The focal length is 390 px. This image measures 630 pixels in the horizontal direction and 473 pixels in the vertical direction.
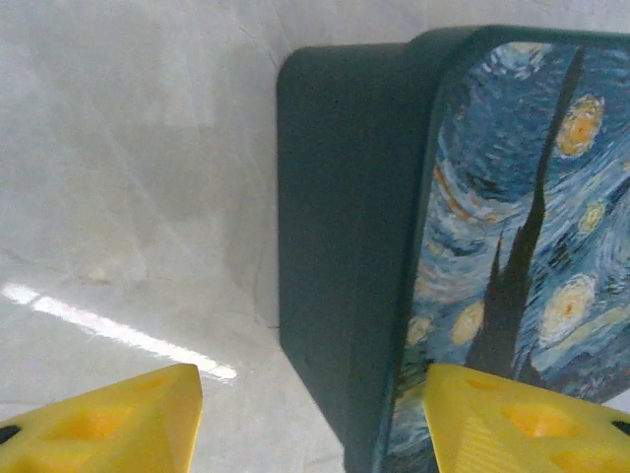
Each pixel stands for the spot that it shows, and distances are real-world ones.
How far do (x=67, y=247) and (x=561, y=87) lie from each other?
130mm

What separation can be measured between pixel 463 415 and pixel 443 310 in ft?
0.067

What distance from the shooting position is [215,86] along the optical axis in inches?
4.53

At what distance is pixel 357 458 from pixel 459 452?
1.50 inches

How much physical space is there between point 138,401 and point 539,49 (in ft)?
0.312

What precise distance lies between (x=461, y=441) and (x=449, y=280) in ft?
0.102

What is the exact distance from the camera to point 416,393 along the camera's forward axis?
91mm

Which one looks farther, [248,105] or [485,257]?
[248,105]

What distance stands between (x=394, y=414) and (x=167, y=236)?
0.086 metres

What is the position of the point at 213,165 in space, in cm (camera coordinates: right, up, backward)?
(-3.1, 2.3, -12.4)

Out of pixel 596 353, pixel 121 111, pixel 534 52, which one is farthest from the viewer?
pixel 596 353

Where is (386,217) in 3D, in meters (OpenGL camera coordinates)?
(0.015, 0.004, -0.075)

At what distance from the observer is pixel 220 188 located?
0.128m

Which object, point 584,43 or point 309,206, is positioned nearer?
point 584,43

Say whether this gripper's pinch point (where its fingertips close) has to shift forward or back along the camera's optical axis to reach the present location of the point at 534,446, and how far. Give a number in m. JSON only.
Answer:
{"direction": "back", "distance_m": 0.035}

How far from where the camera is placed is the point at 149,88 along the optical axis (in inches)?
4.24

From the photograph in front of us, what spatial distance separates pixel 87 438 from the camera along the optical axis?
7.2 centimetres

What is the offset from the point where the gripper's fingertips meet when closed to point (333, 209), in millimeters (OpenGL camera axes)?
(5, 42, -4)

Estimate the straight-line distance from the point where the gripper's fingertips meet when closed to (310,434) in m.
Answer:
0.125

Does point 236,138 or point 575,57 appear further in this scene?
point 236,138

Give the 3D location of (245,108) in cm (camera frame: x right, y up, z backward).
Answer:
(-2.0, 4.1, -12.1)

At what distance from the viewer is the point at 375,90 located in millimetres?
73

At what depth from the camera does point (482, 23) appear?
5.81 inches

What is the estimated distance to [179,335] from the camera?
14.2 centimetres

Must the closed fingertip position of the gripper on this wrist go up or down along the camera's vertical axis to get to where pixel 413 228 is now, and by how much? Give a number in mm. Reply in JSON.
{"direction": "up", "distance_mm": 37}

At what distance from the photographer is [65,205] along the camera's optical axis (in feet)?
0.360

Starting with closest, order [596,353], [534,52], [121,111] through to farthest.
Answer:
[534,52], [121,111], [596,353]
